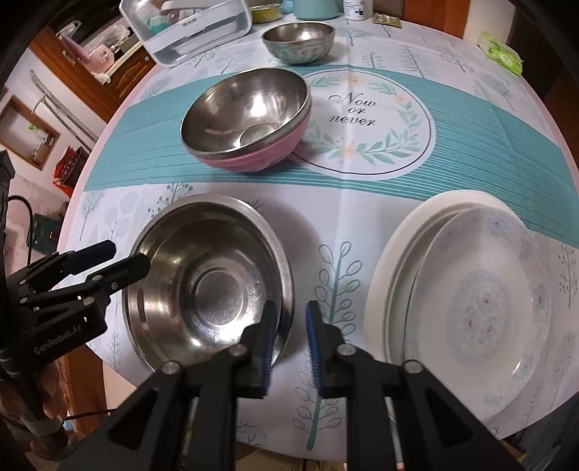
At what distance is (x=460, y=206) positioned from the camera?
0.151 meters

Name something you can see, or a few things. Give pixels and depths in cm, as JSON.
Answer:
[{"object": "wide steel basin", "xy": [210, 286], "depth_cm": 18.4}]

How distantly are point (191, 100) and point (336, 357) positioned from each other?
1.296 feet

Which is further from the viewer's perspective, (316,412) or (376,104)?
(376,104)

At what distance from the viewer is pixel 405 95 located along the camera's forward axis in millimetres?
210

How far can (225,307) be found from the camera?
17.8cm

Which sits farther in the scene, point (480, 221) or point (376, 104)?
point (376, 104)

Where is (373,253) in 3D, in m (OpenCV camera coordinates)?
(0.068, 0.003, 0.174)

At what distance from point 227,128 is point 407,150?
0.610 feet

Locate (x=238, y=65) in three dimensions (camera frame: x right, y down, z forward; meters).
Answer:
(-0.092, -0.327, 0.284)

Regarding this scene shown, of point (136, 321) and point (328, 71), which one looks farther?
point (328, 71)

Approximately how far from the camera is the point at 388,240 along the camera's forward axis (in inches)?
6.87

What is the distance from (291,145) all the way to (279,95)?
6.5cm

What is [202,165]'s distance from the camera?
23.0 cm

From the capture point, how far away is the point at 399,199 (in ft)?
0.594

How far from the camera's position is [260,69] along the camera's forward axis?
0.166 metres

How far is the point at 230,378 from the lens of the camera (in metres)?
0.063

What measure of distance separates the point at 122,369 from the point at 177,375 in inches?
9.46
